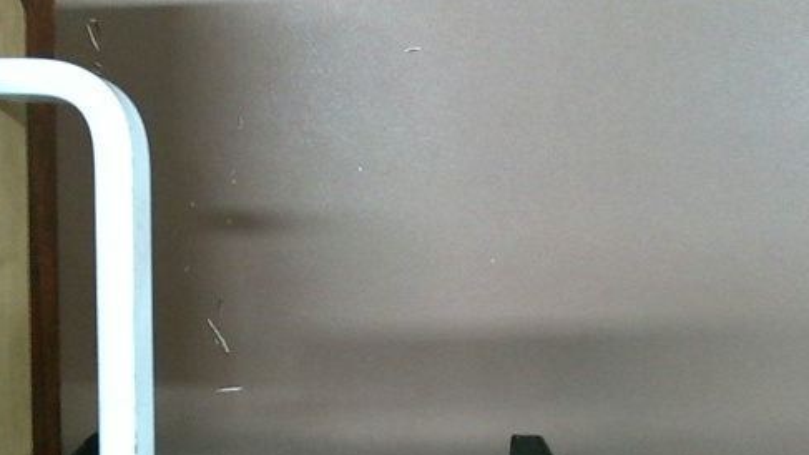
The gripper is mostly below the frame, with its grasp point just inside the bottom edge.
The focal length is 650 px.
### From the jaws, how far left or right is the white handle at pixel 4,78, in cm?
6.4 left

